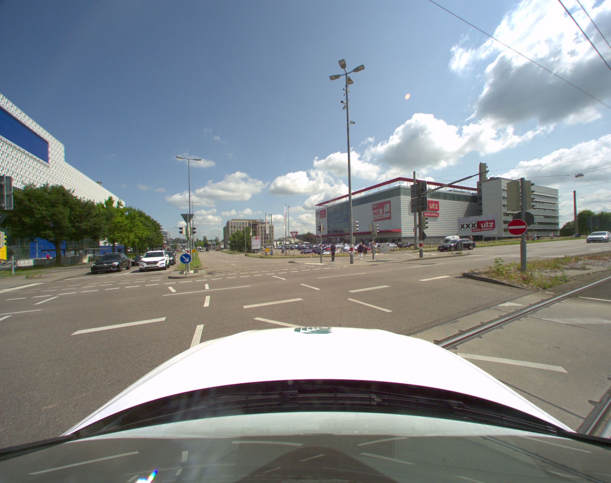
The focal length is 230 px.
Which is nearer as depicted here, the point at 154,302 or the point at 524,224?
the point at 154,302

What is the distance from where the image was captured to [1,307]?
7.27 meters

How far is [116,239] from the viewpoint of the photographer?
50010mm

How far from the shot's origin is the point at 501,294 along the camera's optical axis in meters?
5.69

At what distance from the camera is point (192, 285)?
32.8 ft

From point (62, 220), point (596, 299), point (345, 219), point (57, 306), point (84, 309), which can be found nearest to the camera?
point (596, 299)

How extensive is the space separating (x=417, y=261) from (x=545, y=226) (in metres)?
7.73

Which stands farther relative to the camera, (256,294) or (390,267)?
(390,267)

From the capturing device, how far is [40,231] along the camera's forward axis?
2767 cm

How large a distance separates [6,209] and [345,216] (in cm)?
2015

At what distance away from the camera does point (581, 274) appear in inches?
312

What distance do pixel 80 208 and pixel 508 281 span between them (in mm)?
43003

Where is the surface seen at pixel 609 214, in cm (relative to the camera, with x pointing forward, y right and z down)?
(7351, 9650, -801)

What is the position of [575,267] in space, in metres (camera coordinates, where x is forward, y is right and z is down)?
(10.02, 11.63, 1.17)

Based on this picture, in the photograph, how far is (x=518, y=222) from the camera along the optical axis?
8.42 metres

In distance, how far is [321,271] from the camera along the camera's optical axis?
491 inches

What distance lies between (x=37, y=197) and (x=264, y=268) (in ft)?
111

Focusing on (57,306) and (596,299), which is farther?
(57,306)

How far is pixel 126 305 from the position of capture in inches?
259

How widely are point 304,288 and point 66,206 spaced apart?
40.3 metres

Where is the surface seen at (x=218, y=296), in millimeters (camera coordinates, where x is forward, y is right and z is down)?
(7169, -2865, 1746)

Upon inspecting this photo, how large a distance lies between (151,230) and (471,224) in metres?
90.7

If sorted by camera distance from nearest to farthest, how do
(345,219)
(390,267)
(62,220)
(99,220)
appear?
1. (390,267)
2. (345,219)
3. (62,220)
4. (99,220)
